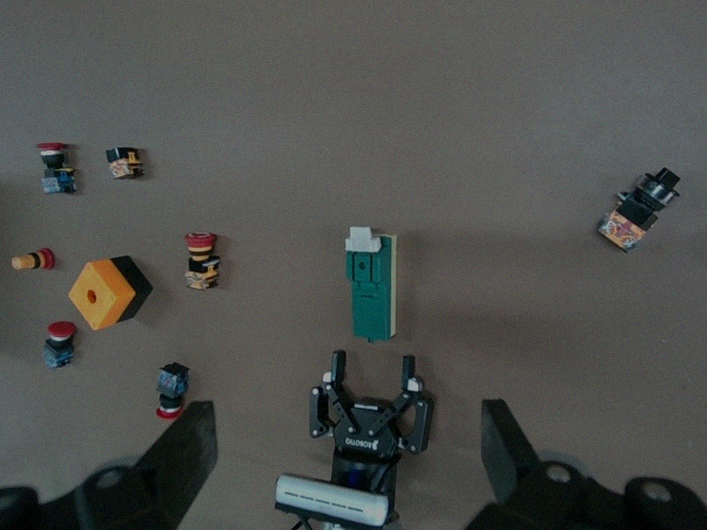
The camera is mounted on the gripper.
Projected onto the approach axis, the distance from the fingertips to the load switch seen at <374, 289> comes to 13.5 in.
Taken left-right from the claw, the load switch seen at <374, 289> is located 0.3 in right.
